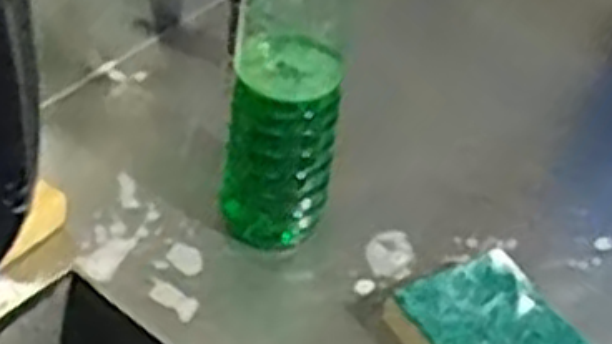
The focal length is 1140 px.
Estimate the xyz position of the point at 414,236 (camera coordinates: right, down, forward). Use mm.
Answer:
(66, 40, 698)

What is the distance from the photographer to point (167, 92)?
755 mm

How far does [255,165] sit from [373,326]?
0.368 feet

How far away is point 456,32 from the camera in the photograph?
2.749ft

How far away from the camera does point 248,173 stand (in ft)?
2.12

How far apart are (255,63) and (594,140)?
25.6 centimetres

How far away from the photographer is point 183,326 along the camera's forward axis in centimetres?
63.1

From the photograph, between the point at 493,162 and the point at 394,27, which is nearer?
the point at 493,162

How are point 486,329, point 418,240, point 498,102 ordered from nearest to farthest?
point 486,329, point 418,240, point 498,102

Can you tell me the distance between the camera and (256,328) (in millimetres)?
639

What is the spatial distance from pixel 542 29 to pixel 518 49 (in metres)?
0.02

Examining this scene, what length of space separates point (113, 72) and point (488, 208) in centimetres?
26.5

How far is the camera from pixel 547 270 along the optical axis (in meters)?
0.68

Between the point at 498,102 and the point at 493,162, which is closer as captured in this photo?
the point at 493,162

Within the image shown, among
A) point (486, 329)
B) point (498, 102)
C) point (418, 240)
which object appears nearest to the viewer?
point (486, 329)

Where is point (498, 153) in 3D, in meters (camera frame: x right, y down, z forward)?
(0.124, -0.012, 0.736)

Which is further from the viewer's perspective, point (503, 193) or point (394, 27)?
point (394, 27)

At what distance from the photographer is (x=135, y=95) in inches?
29.49

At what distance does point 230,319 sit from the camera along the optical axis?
640 mm

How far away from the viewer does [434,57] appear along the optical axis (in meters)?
0.84

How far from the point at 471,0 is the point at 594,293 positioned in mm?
267

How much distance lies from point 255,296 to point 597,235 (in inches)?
8.59

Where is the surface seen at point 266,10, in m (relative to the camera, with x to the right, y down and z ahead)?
(-0.021, -0.085, 0.604)
